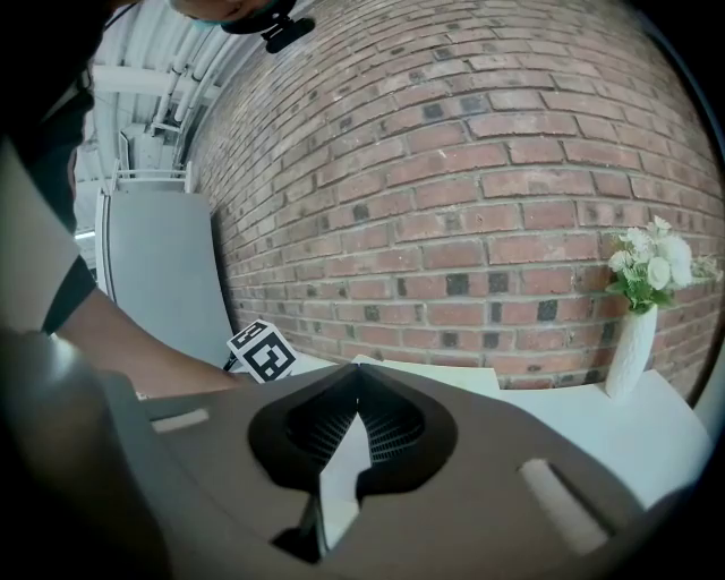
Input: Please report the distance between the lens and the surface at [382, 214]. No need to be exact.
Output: 33 centimetres.
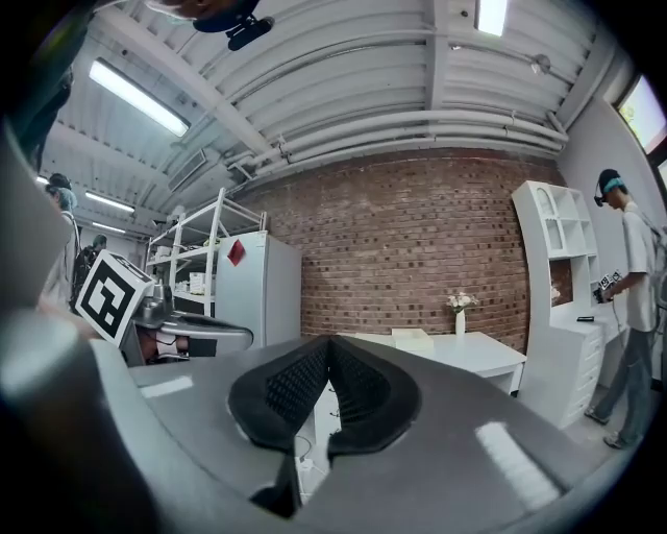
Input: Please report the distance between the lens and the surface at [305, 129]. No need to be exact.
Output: 144 centimetres.
